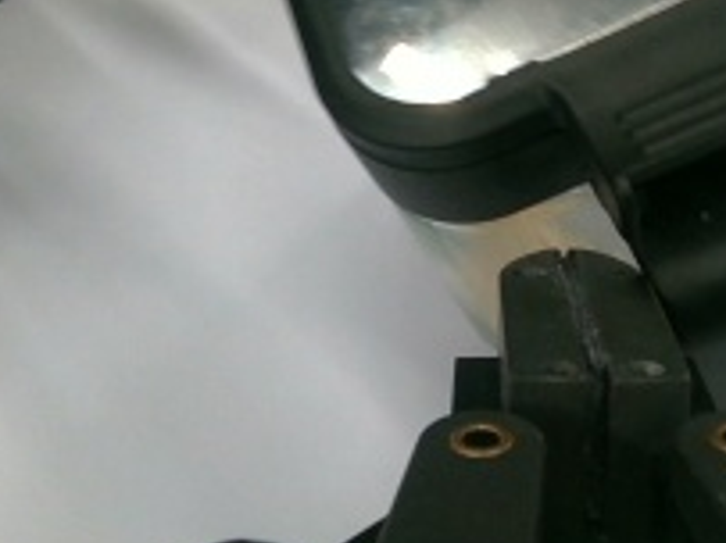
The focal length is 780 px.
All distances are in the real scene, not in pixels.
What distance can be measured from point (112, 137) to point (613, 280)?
18.2 cm

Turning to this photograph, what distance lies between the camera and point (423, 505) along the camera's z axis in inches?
2.42

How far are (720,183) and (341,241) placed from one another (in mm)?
127

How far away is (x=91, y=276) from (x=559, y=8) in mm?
159

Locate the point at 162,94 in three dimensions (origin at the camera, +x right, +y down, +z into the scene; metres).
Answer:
(-0.056, -0.051, 0.237)

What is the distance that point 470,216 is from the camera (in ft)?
0.303

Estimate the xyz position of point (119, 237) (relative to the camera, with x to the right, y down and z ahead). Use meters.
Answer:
(-0.063, -0.009, 0.220)

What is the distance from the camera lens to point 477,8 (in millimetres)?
100

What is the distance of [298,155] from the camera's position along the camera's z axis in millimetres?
209

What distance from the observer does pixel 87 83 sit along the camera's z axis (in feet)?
0.823

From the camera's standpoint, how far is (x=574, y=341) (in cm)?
8.0

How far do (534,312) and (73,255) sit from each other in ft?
0.549

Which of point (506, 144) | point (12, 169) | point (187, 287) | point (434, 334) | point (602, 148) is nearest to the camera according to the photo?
point (602, 148)

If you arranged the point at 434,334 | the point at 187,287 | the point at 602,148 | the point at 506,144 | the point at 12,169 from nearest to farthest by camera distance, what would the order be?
the point at 602,148, the point at 506,144, the point at 434,334, the point at 187,287, the point at 12,169

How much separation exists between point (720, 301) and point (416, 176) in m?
0.043

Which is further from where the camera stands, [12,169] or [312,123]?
[12,169]

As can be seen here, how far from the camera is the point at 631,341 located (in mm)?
76

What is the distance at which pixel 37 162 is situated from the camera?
0.244 meters

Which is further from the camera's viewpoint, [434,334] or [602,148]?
[434,334]

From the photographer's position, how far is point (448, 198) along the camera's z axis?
10.4 cm

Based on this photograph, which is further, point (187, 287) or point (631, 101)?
point (187, 287)

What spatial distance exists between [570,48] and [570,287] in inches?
1.15

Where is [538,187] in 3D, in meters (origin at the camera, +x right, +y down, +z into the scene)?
(0.022, -0.010, 0.093)
